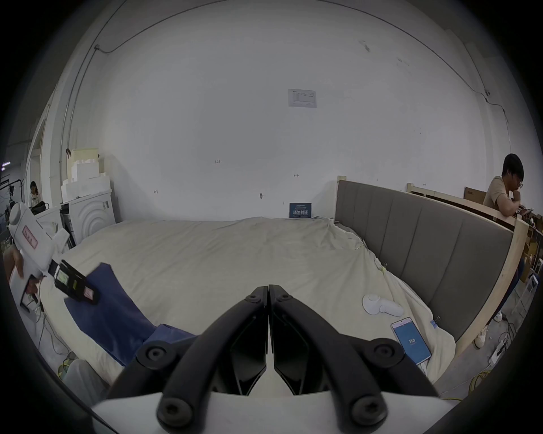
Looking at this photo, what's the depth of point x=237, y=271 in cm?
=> roughly 57.8 cm
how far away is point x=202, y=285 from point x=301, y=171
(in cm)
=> roughly 102.8 cm
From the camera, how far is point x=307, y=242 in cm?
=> roughly 78.7 cm
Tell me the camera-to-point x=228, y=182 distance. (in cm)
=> roughly 121.0 cm
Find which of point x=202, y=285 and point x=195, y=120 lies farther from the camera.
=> point x=195, y=120
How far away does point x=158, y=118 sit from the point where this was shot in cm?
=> roughly 102.9 cm
